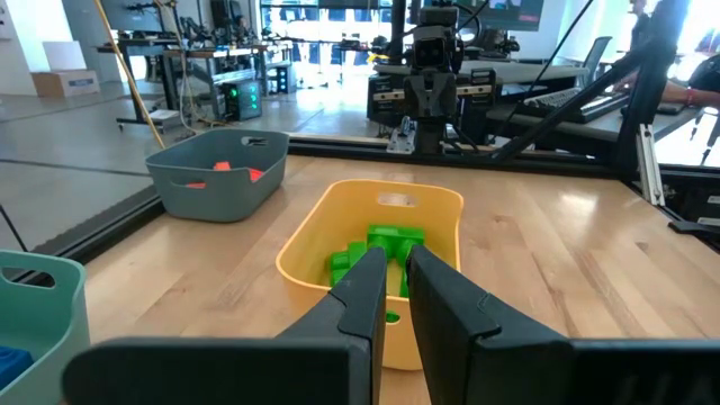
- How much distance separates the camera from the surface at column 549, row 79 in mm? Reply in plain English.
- Its depth is about 1076mm.
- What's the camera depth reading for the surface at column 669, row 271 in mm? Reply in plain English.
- About 414mm.
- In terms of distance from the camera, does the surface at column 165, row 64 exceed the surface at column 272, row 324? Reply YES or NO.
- YES
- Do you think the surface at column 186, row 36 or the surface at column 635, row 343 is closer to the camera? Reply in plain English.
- The surface at column 635, row 343 sits closer.
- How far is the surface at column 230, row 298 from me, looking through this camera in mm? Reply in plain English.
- 351mm or so.
